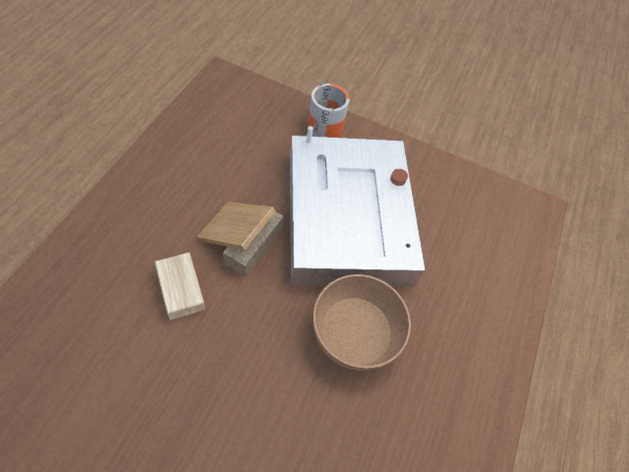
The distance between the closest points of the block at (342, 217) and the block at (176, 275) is 10 centimeters.
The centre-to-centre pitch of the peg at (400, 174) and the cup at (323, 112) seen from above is 15 centimeters.
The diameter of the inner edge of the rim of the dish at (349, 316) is 10 centimeters.
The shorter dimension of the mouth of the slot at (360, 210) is 5 centimeters.
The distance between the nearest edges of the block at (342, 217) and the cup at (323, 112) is 3 centimeters.
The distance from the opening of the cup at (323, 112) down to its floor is 6 centimeters.
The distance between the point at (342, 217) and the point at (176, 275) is 21 centimeters.
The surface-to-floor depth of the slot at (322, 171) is 1 centimeter.
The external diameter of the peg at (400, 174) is 2 centimeters.
